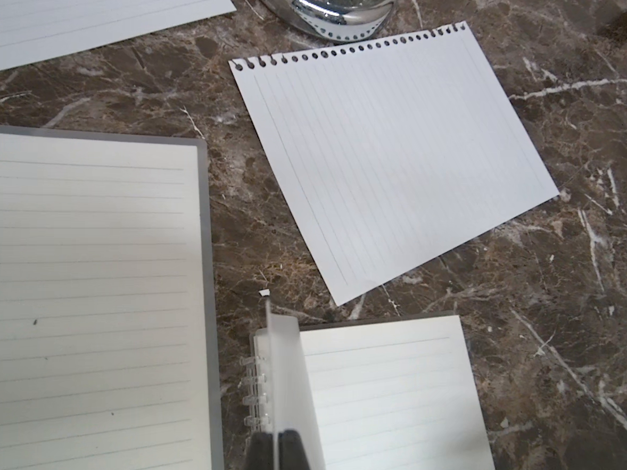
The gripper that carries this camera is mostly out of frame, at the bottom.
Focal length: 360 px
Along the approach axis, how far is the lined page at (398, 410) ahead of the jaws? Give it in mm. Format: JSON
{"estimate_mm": 90}
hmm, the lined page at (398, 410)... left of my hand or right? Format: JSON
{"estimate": "right"}
